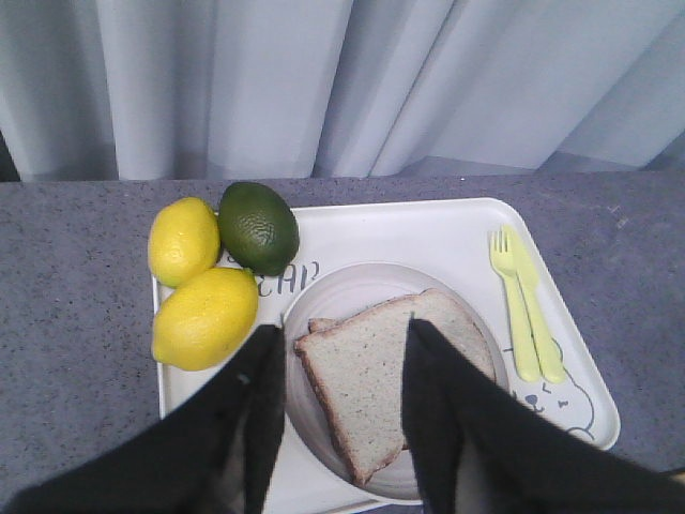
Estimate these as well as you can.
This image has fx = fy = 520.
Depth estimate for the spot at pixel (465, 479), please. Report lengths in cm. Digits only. 7.7
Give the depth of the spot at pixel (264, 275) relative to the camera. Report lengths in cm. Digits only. 44.3
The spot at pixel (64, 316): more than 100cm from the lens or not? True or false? false
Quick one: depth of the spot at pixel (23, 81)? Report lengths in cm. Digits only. 40.5
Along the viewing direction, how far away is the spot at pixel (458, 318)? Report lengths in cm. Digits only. 41.7
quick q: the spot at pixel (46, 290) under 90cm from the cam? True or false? true
